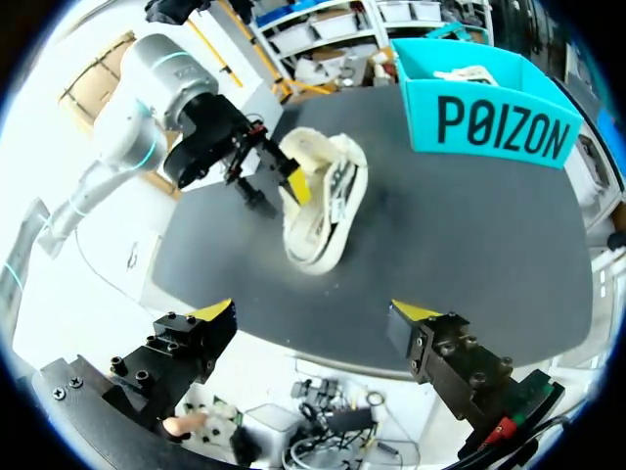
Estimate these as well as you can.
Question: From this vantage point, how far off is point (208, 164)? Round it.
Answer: 21 cm

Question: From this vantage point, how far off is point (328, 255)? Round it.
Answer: 29 cm

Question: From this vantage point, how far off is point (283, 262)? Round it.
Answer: 36 cm

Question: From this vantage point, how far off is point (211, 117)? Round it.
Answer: 19 cm

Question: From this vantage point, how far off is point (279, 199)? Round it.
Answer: 43 cm

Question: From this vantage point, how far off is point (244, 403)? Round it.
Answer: 93 cm

